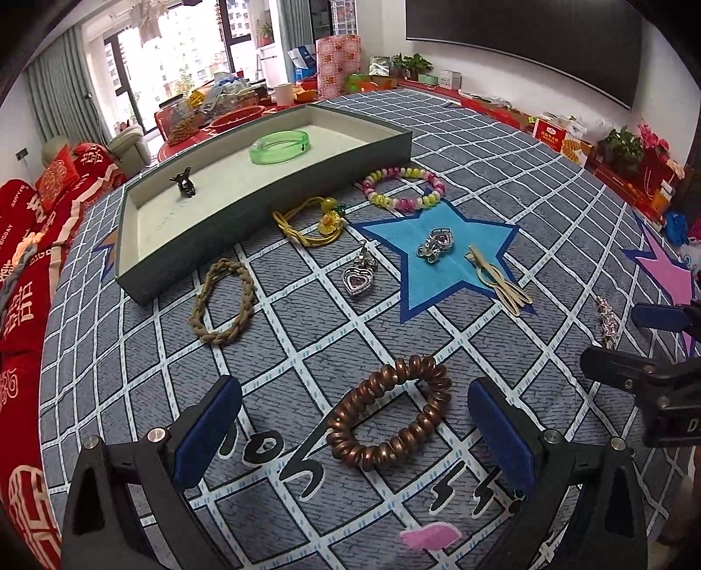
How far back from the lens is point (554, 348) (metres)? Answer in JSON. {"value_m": 0.13}
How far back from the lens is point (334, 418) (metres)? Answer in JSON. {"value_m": 0.11}
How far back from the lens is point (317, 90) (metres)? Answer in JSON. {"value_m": 2.08}
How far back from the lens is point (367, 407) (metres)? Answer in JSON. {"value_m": 0.12}
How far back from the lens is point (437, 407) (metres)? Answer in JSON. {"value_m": 0.11}
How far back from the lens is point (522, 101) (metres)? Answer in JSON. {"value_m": 1.25}
